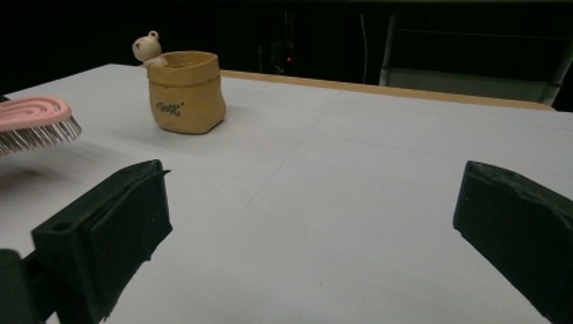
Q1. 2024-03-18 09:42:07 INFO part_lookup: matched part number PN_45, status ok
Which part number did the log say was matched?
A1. The matched part number was PN_45.

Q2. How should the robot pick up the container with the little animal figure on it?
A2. Grip it gently around its body and avoid knocking the small figure on the rim.

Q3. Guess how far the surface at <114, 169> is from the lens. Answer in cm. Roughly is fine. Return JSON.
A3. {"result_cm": 28}

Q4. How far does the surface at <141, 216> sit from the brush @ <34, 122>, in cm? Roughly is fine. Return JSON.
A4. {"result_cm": 22}

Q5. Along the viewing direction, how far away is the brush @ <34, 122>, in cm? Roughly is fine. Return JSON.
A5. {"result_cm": 22}

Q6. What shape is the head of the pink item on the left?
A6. A rounded oval

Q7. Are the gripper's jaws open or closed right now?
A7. Open, with a wide gap

